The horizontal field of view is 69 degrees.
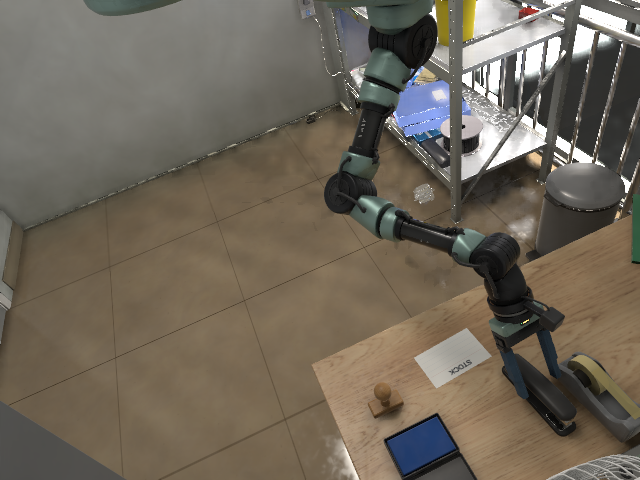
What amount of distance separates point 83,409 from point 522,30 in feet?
7.424

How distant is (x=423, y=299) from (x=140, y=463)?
122.4 centimetres

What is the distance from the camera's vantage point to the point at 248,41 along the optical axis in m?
2.612

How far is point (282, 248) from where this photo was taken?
225.8cm

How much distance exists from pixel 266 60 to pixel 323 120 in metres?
0.511

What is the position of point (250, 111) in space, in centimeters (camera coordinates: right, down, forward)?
(-43.2, -79.8, 288.0)

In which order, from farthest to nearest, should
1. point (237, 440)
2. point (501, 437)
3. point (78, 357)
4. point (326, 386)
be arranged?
point (78, 357)
point (237, 440)
point (326, 386)
point (501, 437)

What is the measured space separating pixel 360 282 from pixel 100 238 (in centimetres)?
155.0

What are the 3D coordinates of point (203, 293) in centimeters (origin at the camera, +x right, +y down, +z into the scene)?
(-54.4, 25.0, 216.4)

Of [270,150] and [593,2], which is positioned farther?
[270,150]

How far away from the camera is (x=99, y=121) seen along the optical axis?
2591 millimetres

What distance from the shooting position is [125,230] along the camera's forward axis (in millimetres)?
2620

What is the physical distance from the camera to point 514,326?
0.734m

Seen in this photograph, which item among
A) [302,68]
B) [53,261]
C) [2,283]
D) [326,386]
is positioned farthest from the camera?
[302,68]

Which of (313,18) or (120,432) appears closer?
(120,432)

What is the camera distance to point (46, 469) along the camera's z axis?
15.31 inches

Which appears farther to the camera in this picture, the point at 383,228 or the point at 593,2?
the point at 593,2

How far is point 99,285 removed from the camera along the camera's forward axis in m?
2.352

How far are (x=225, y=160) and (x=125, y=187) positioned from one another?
647 millimetres

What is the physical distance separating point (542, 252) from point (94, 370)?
1.932 m

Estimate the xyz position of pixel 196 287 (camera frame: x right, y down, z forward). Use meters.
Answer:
(-0.586, 0.225, 2.200)

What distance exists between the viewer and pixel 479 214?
84.29 inches

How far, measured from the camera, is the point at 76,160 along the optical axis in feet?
8.792
